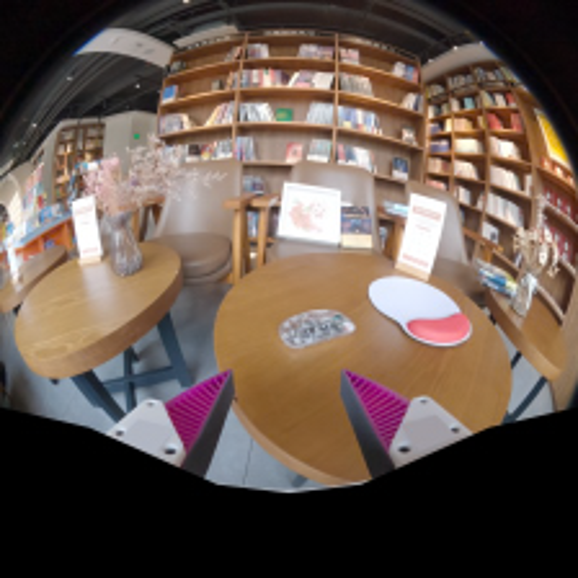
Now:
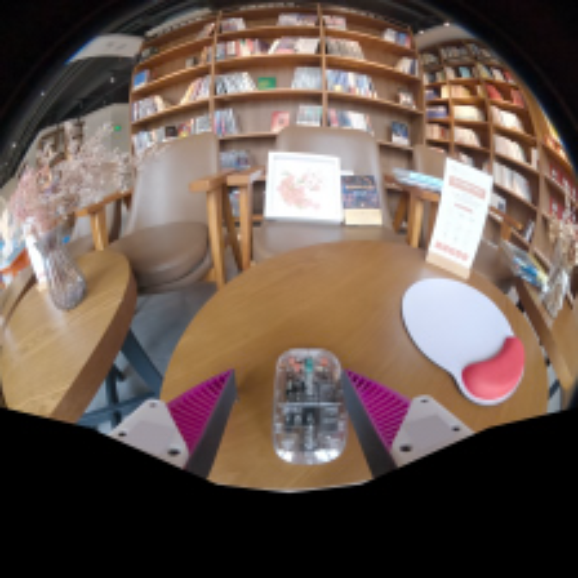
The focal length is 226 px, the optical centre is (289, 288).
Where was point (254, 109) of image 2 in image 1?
[271, 138]
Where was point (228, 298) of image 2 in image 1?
[257, 275]
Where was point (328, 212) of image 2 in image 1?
[329, 236]
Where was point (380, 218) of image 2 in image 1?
[370, 242]
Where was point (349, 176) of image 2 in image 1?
[348, 207]
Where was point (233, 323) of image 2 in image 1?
[262, 287]
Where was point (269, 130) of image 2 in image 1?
[283, 160]
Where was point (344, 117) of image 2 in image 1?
[350, 152]
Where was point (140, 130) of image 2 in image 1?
[165, 144]
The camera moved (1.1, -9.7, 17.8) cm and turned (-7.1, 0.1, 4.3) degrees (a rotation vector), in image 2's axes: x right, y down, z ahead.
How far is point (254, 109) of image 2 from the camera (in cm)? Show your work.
Same point in image 1: (271, 138)
Lens distortion: too large to triangulate
Estimated depth ≈ 150.6 cm
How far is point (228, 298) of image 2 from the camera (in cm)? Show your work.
Same point in image 1: (257, 275)
Lens distortion: small
Without the rotation = (257, 275) rotated by (7.1, -0.1, -4.3) degrees = (254, 249)
Shift in y = 249 − 298 = -49 px
Pixels from centre = 249 − 288 = -39 px
Depth = (focal length × move down − pixels from centre × move ahead) ÷ shift = (226 × (-9.7) − (-39) × 17.8) ÷ (-49) = (-2192.2 − (-694.2)) ÷ (-49) = -1498 ÷ (-49) = 30.6 cm
